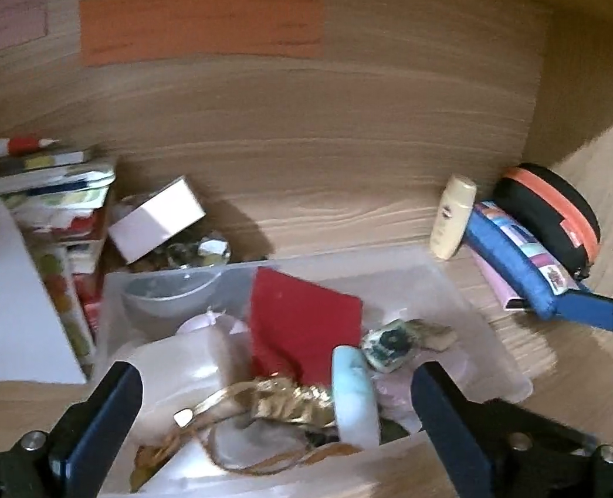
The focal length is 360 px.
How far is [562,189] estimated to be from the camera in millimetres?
334

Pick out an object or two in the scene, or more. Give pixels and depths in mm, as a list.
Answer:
- crumpled gold ribbon [283, 399]: 175 mm

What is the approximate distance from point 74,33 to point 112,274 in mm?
200

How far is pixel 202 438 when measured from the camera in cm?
15.6

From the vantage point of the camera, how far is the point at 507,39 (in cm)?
33.0

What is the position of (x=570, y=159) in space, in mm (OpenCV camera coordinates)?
(336, -117, 356)

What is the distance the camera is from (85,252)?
8.37 inches

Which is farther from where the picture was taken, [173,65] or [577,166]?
[577,166]

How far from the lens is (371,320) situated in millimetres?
327

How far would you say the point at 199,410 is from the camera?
15.9cm

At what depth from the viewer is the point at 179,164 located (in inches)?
12.04

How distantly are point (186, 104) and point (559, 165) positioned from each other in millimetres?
441

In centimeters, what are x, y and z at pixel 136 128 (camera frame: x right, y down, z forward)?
(-14.4, -10.6, 27.3)

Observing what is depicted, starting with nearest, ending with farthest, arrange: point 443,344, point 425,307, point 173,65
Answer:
point 443,344, point 173,65, point 425,307

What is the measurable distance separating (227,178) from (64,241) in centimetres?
16.8

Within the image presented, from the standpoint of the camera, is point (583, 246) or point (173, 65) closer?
point (173, 65)

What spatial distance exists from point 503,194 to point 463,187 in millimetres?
84

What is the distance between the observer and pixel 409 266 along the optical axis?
1.011ft
